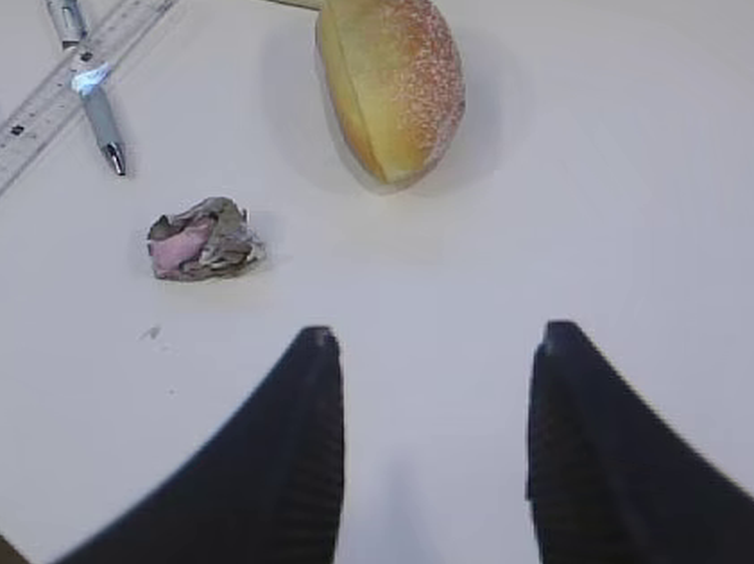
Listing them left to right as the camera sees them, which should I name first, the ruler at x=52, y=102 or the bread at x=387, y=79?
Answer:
the ruler
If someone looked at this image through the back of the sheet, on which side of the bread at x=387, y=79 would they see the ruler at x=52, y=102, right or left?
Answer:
right
